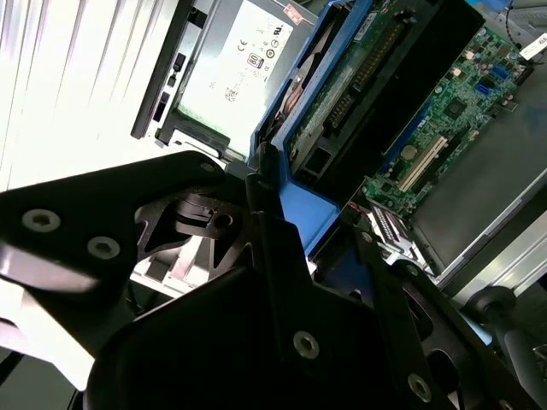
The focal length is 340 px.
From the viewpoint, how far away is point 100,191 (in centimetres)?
8.1

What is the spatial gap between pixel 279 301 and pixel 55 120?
51.5 cm

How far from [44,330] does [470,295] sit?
648 mm

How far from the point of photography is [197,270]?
390mm

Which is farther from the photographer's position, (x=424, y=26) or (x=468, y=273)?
(x=468, y=273)

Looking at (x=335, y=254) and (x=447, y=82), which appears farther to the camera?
(x=447, y=82)

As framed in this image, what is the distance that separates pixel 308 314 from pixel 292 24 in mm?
247

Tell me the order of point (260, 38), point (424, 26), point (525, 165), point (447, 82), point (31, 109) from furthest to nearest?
point (31, 109) → point (447, 82) → point (525, 165) → point (260, 38) → point (424, 26)

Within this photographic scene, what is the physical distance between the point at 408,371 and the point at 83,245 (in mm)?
73

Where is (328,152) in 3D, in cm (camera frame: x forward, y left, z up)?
(13.4, -2.2, 2.0)

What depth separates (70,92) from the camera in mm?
448

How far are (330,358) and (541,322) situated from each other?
1894mm

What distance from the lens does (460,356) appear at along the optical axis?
96 millimetres

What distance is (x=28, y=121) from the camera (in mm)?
469

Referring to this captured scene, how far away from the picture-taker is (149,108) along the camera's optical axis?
28.0 cm

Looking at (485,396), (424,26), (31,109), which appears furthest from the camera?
(31,109)

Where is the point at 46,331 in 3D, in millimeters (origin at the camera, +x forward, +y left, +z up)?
(65, 44, -25)

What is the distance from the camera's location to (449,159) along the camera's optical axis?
44.7cm

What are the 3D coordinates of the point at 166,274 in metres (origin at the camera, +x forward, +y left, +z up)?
(0.546, 0.172, -0.116)

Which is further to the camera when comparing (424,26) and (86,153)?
(86,153)

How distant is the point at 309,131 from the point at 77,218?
0.323 ft

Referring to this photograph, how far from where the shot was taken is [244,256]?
9.4cm

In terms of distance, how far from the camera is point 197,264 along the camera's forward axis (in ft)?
1.281
